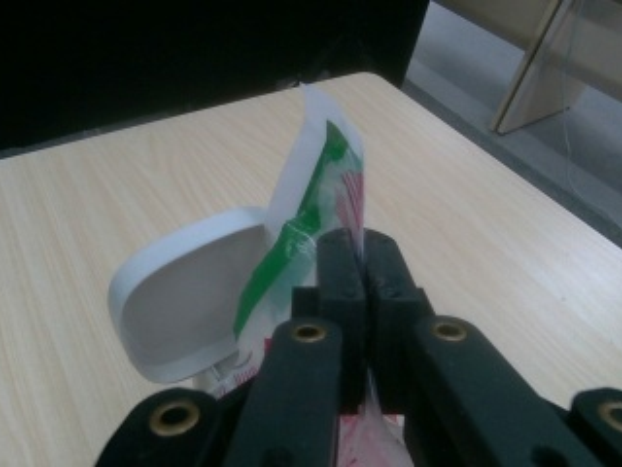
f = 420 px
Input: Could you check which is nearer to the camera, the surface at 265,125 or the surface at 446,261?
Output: surface at 446,261
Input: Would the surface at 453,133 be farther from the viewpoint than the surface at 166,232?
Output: yes
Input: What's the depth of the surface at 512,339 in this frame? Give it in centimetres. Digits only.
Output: 34.3
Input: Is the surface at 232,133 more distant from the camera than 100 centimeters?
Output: no
